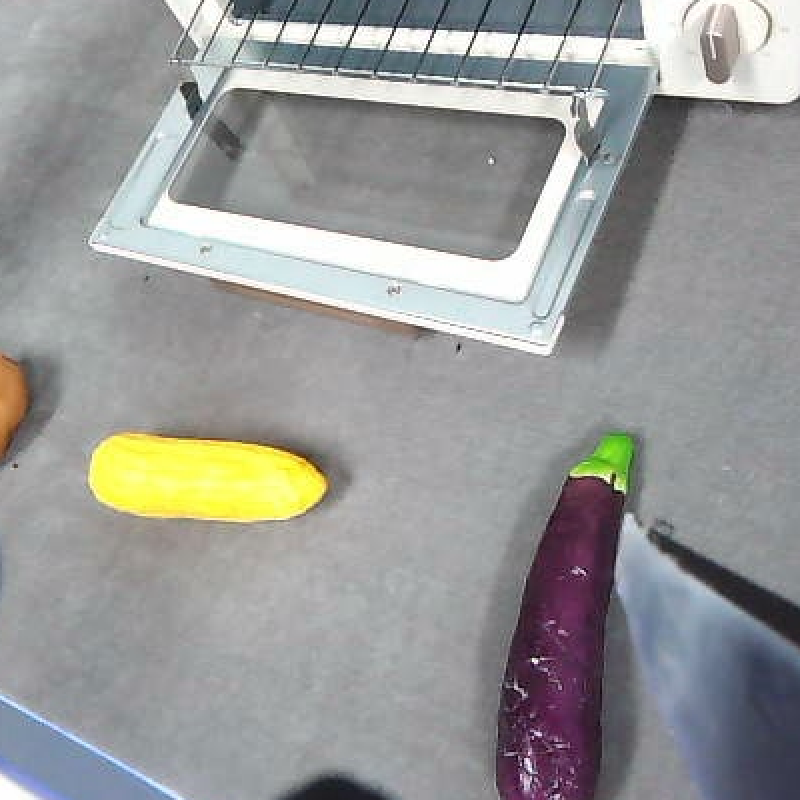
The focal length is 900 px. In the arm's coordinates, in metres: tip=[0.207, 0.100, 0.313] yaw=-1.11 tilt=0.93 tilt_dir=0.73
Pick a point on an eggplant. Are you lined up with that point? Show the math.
Eggplant: at (549, 715)
Where the gripper would land if it went straight down: (547, 778)
Offset right in the picture ≈ 0.003 m
Offset up in the picture ≈ 0.022 m
Picture right, in the arm's axes = (cos(yaw), sin(yaw)) = (cos(-1.11), sin(-1.11)) = (0.445, -0.896)
Picture up, in the arm's axes = (-sin(yaw), cos(yaw)) = (0.896, 0.445)
Move = offset right * picture right + offset up * picture up = 0.003 * (0.445, -0.896) + 0.022 * (0.896, 0.445) = (0.021, 0.007) m
Goal = tip + move = (0.207, 0.100) + (0.021, 0.007) = (0.228, 0.107) m
Length of the move = sqrt(0.021^2 + 0.007^2) = 0.022 m
Lined up (within 0.02 m)? 0.022 >= 0.02, so no
